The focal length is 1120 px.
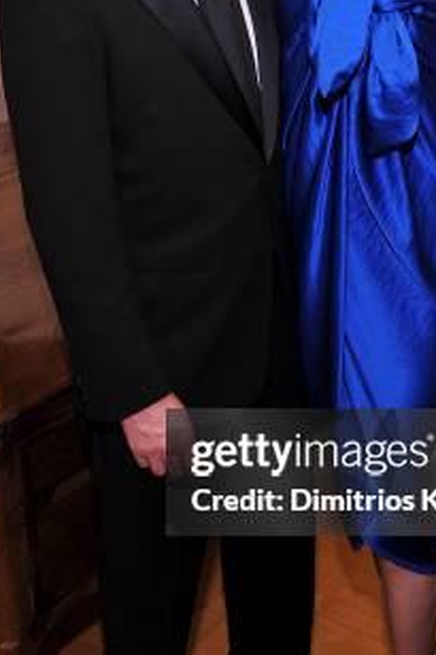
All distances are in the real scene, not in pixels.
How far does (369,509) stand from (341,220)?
20.6 inches

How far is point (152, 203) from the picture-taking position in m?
1.69

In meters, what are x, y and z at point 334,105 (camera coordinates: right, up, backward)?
(0.19, 0.36, -1.78)

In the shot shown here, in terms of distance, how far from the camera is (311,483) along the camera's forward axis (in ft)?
7.31

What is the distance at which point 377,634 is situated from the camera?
2.72m

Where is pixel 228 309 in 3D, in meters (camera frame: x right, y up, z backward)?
(0.02, 0.03, -1.79)

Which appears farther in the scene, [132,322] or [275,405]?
[275,405]

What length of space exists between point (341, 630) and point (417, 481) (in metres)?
0.89

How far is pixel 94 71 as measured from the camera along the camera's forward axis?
156 centimetres

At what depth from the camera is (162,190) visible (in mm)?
1680

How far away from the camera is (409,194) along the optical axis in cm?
181

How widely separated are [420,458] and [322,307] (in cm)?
32

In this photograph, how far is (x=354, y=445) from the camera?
1.94 meters

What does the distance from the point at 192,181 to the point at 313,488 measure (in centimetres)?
82

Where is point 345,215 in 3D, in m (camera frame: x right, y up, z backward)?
(0.21, 0.18, -1.82)

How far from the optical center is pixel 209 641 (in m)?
2.76

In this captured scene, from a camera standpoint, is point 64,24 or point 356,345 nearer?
point 64,24

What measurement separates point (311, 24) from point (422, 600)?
3.41ft

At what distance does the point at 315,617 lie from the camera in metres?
2.81

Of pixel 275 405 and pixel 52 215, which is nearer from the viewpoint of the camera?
pixel 52 215

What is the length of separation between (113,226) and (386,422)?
607 mm
